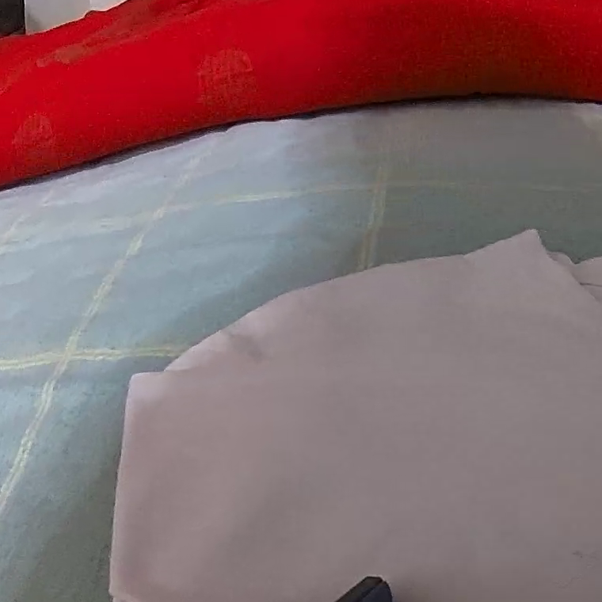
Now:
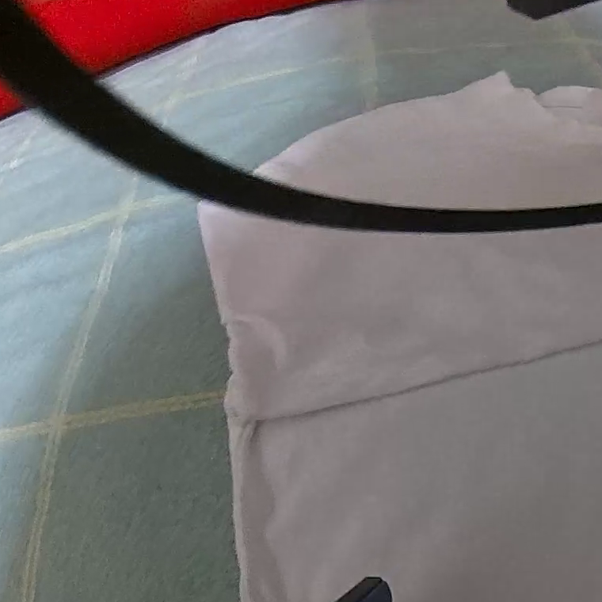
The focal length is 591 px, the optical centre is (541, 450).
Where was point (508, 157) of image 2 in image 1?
[523, 366]
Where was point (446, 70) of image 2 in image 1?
[469, 217]
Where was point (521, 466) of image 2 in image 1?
out of view
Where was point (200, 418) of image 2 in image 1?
out of view
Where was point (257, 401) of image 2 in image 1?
out of view
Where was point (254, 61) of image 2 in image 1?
[257, 175]
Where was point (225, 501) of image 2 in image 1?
out of view
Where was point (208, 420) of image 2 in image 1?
out of view
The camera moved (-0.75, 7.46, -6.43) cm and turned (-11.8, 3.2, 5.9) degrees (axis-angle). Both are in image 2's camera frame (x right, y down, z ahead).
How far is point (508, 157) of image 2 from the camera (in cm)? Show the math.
Same point in image 1: (523, 366)
Lens distortion: too large to triangulate
Depth by eye ≈ 27.4 cm
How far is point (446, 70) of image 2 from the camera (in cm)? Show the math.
Same point in image 1: (469, 217)
Lens distortion: too large to triangulate
Depth by eye ≈ 33.2 cm
